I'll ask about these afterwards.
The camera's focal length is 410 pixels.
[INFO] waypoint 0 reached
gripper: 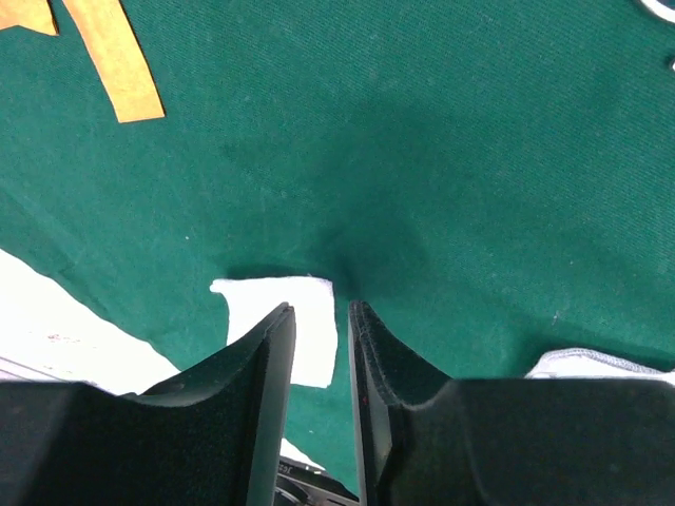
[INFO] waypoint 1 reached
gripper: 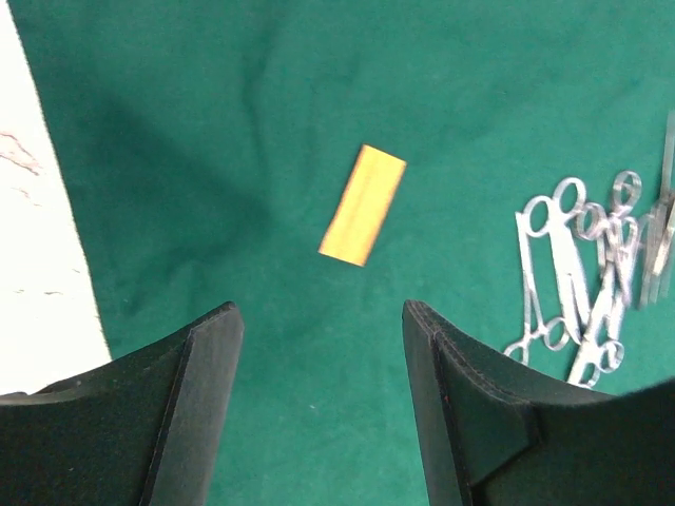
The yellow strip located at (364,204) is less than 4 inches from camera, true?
No.

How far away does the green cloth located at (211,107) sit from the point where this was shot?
6.7 inches.

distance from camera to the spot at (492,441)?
2.5 inches.

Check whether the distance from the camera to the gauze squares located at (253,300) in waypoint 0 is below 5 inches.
No.

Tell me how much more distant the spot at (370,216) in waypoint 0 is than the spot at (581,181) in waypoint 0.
1.0 inches.

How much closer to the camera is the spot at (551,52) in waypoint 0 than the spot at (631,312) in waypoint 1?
10.4 inches.

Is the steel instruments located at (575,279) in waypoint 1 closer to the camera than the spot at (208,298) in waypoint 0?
No.

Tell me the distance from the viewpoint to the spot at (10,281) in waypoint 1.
6.5 inches.

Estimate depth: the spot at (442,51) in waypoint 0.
3.6 inches.

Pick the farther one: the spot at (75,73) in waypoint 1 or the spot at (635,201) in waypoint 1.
The spot at (635,201) in waypoint 1.

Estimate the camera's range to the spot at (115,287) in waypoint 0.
7.6 inches.

